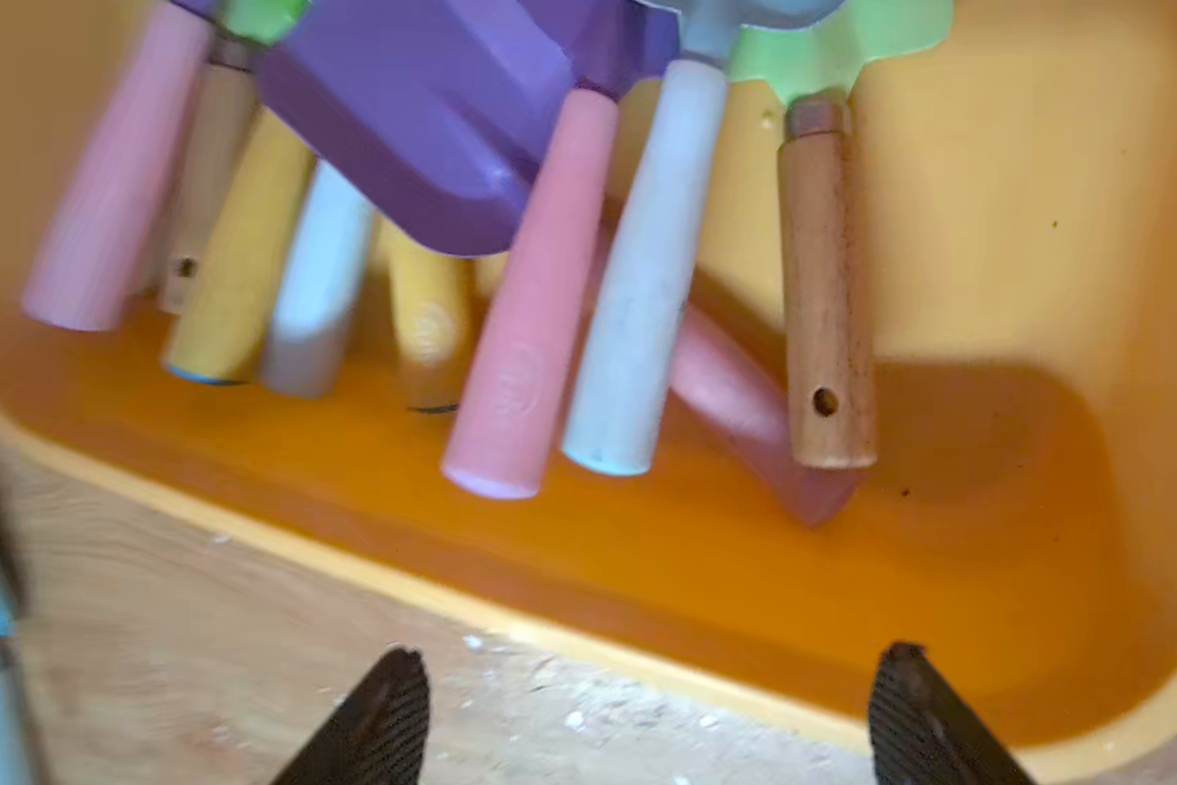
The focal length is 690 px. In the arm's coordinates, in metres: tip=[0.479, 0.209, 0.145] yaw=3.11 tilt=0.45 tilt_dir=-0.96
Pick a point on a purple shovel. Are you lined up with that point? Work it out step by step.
Purple shovel: pixel (84, 268)
Where the gripper would land: (756, 449)
Gap right in the picture ≈ -0.210 m
Gap up in the picture ≈ 0.042 m
Picture right, in the arm's axes = (cos(yaw), sin(yaw)) = (cos(3.11), sin(3.11)) = (-1.000, 0.032)
Picture up, in the arm's axes = (-sin(yaw), cos(yaw)) = (-0.032, -1.000)
Move = gap right × picture right + gap up × picture up = -0.210 × (-1.000, 0.032) + 0.042 × (-0.032, -1.000) = (0.209, -0.049) m
Goal = tip + move = (0.479, 0.209) + (0.209, -0.049) = (0.688, 0.160) m
Distance to move = √(0.209² + (-0.049)²) = 0.215 m
Lined up (within 0.02 m)? 0.215 ≥ 0.02, so no
